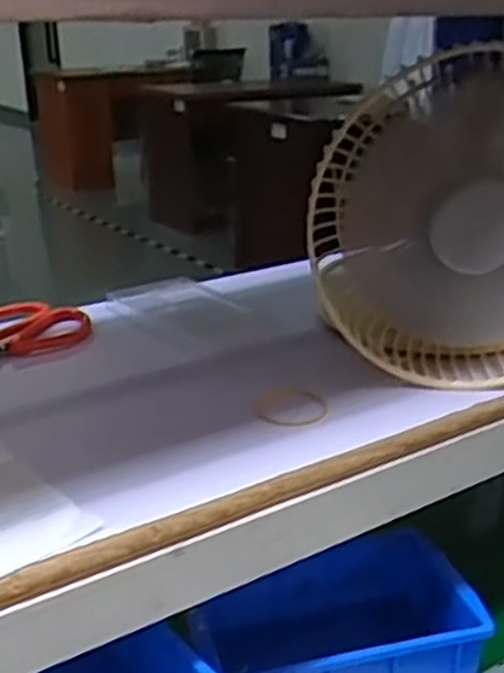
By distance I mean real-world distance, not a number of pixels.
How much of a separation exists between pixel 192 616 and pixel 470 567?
67.4 cm

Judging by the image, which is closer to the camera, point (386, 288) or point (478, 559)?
point (386, 288)

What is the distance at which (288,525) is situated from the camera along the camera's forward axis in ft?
1.52

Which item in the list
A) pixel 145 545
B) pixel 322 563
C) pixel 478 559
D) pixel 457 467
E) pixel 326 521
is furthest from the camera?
pixel 478 559

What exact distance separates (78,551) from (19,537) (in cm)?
2.9

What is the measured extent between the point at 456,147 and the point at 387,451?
0.634 feet

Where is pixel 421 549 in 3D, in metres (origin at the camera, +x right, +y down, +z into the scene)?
(0.130, 0.163, 0.660)

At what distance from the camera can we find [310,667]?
1.811 feet

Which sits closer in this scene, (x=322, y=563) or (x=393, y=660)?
(x=393, y=660)

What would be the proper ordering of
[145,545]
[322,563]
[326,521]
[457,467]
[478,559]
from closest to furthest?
[145,545] < [326,521] < [457,467] < [322,563] < [478,559]

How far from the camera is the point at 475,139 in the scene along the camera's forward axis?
1.751 feet

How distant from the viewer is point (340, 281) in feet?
1.87

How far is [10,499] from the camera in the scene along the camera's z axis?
42.1cm

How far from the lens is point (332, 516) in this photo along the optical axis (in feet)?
1.57

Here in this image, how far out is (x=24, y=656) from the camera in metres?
0.38

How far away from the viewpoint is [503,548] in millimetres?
1103

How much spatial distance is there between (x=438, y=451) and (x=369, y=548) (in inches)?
5.53

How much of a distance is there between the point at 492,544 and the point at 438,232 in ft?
2.32

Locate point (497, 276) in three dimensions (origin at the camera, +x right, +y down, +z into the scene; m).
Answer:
(0.156, -0.037, 0.561)

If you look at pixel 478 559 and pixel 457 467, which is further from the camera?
pixel 478 559

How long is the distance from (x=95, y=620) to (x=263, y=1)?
0.28 meters

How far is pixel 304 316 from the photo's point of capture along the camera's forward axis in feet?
2.02

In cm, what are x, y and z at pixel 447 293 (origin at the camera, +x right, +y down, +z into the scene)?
(12.6, -2.7, 56.5)
